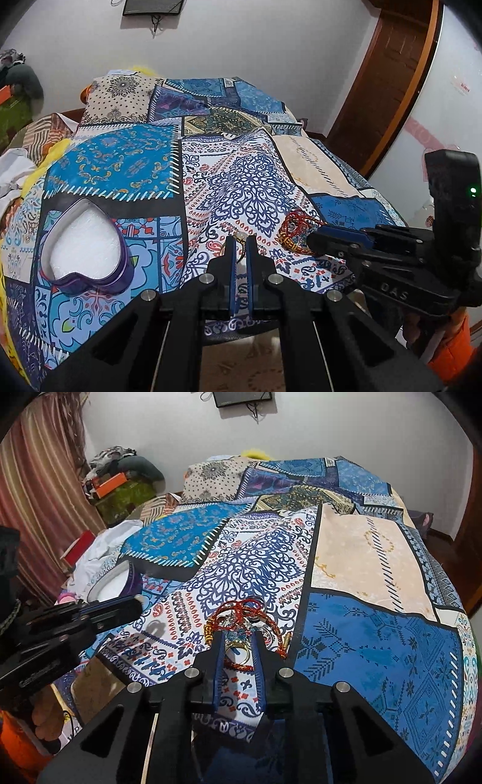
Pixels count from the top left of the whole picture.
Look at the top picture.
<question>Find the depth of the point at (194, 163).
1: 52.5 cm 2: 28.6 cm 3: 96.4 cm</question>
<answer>2</answer>
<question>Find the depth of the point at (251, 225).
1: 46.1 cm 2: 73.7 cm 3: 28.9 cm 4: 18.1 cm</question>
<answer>4</answer>
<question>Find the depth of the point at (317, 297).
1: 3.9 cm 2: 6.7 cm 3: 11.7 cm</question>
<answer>2</answer>
